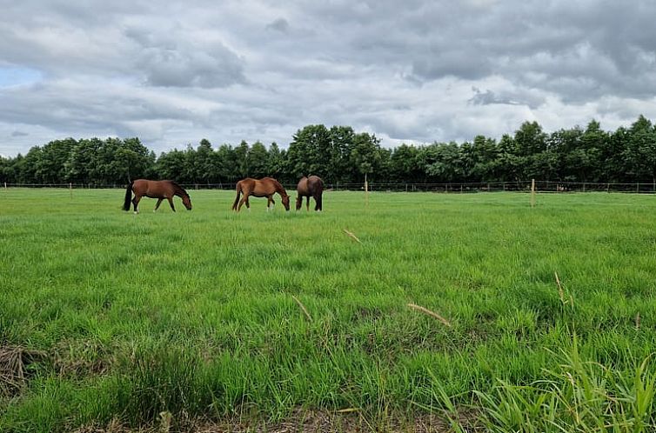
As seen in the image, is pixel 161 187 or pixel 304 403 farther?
pixel 161 187

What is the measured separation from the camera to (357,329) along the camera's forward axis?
335 centimetres

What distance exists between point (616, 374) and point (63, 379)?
3543mm

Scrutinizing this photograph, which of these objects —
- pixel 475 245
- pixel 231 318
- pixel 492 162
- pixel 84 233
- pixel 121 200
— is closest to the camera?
pixel 231 318

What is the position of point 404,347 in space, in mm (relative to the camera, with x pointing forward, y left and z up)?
(3061, -584, -1005)

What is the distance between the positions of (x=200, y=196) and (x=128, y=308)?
137 feet

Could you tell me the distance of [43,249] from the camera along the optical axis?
23.3ft

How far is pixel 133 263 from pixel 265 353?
4.03 metres

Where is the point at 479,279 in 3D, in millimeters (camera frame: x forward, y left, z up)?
(4785, -1822, -757)

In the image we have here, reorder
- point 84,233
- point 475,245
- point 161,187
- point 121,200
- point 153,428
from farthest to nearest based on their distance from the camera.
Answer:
1. point 121,200
2. point 161,187
3. point 84,233
4. point 475,245
5. point 153,428

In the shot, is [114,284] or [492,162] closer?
[114,284]

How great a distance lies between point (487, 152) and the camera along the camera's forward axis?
67.1 metres

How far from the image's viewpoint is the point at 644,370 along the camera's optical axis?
251cm

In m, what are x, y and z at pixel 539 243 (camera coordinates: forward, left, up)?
(7.16, -3.81, -0.49)

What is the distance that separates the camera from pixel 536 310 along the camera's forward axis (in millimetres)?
3721

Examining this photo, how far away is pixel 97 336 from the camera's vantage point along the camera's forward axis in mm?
3311

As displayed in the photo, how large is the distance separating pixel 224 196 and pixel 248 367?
42.1 metres

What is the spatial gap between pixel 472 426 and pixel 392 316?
1.62 metres

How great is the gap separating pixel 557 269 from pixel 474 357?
3.00m

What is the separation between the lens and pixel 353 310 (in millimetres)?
3828

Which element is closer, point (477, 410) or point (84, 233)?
point (477, 410)

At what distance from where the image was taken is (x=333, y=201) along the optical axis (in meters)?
30.9

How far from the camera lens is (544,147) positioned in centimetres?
6694
